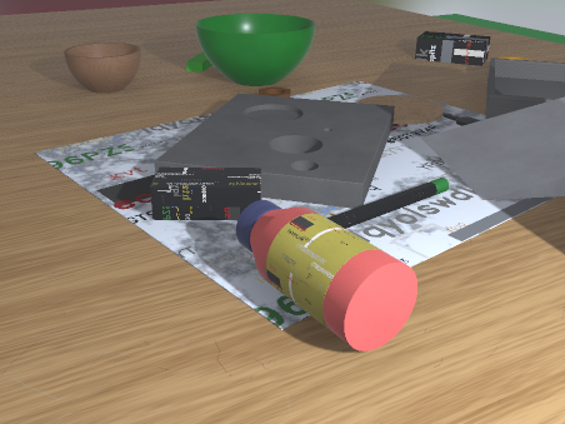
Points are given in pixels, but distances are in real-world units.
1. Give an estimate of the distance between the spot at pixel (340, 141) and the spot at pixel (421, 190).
approximately 8.9 cm
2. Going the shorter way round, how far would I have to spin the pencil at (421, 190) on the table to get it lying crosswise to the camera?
approximately 38°
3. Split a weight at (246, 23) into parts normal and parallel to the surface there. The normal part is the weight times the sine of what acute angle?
approximately 8°
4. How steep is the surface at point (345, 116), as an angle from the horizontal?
approximately 0°
